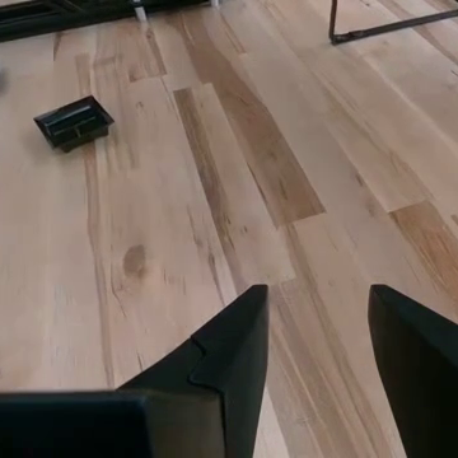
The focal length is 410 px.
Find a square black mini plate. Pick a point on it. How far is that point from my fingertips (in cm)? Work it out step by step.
Where the fingertips would meet: pixel (325, 298), depth ≈ 10.9 cm
Square black mini plate: pixel (75, 125), depth ≈ 40.5 cm
Forward = object depth - fingertip depth = 40.5 - 10.9 = 29.6 cm
Right of the fingertips ≈ -21.8 cm
Down from the fingertips ≈ -12.1 cm
Total distance = sqrt(forward^2 + right^2 + down^2) = sqrt(29.6^2 + (-21.8)^2 + (-12.1)^2) = 38.7 cm
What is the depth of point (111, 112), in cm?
43.8
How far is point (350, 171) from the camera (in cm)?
36.2
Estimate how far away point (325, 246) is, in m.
0.311
